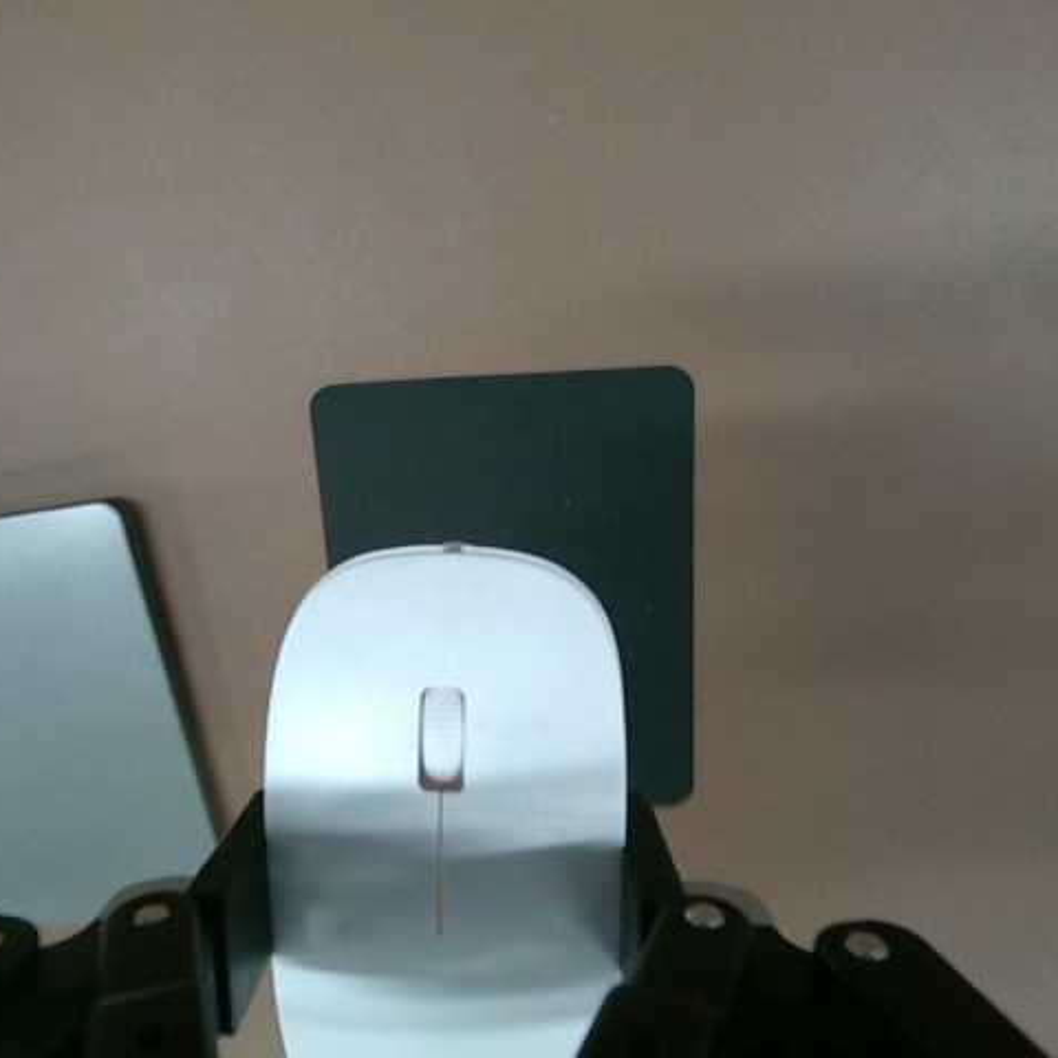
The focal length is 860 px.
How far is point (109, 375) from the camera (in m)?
0.369
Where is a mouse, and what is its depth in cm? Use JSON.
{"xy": [448, 759], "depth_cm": 12.7}
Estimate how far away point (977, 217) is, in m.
0.338
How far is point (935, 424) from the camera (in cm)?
36.0
